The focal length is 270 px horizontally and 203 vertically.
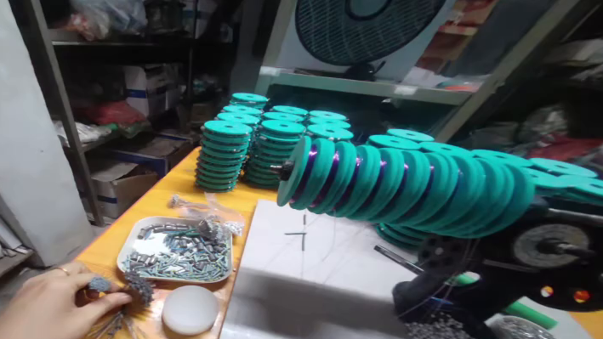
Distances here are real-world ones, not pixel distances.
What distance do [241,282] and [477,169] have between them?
234 mm

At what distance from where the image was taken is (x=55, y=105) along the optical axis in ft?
2.29

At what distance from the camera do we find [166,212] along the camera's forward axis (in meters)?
0.38

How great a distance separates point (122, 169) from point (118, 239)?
39.23 inches

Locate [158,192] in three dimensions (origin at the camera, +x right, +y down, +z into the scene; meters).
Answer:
(-0.241, 0.044, 0.430)

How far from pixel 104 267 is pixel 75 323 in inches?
4.77

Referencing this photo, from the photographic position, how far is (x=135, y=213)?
355mm

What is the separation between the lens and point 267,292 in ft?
0.89

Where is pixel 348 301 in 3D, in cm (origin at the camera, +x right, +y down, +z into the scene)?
(5.6, 19.4, 30.5)

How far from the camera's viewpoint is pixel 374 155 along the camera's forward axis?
1.028 feet

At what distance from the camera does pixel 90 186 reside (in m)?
0.88

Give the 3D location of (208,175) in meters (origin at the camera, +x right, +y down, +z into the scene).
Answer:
(-0.160, 0.009, 0.472)

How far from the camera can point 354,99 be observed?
111.8cm

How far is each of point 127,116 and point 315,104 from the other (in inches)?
28.46

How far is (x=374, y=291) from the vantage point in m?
0.34

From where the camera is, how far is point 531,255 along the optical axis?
280 mm
